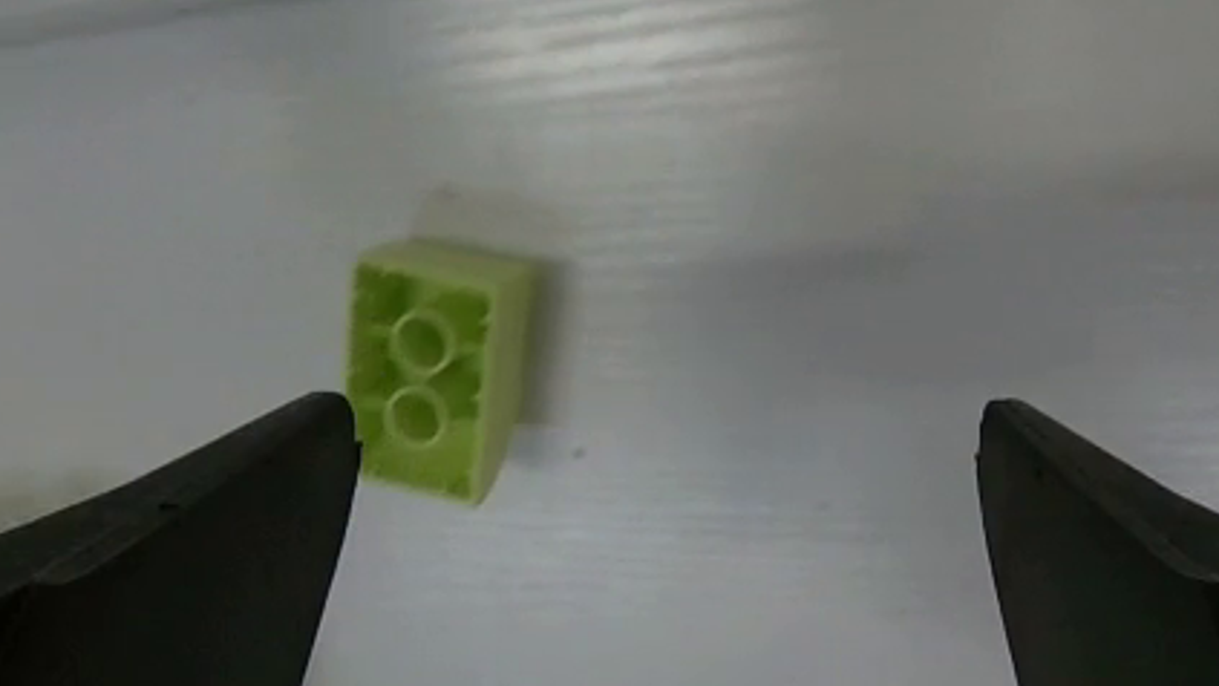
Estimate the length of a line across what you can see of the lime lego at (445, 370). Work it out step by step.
True span ≈ 3.6 cm
Edge pixels: (346, 356), (522, 382)
Span in pixels = √((522 - 346)² + (382 - 356)²) = 178 px
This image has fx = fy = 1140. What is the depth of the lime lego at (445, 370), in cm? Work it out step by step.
Depth = focal length × true span / span in pixels = 1140 × 3.6 / 178 = 23.1 cm
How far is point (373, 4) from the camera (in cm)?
23.2
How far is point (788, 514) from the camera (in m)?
0.238
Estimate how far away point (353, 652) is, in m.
0.269
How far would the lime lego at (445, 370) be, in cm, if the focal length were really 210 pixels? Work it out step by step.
Depth = focal length × true span / span in pixels = 210 × 3.6 / 178 = 4.2 cm
